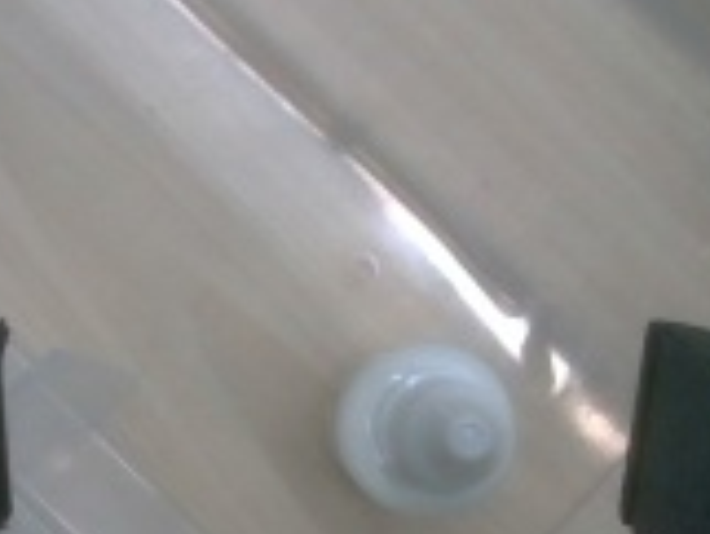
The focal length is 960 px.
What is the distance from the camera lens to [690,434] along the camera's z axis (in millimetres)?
96

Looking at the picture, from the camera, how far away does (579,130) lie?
0.23m

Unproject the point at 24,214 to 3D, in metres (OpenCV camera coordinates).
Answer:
(-0.078, -0.013, 0.219)

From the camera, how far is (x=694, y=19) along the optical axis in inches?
9.45

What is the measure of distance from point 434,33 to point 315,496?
11.2 cm

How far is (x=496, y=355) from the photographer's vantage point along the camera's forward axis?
0.23 m

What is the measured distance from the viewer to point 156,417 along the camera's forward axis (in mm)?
216

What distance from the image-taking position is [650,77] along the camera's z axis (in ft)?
0.78

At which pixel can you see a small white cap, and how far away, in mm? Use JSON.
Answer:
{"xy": [429, 434], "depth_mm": 221}

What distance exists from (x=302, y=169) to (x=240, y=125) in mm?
18

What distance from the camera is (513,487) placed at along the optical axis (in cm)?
22.2

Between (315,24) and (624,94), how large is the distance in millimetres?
74

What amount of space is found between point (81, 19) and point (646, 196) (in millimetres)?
139

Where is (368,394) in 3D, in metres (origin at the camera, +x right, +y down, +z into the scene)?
(0.002, 0.029, 0.221)

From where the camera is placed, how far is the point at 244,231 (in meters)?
0.22
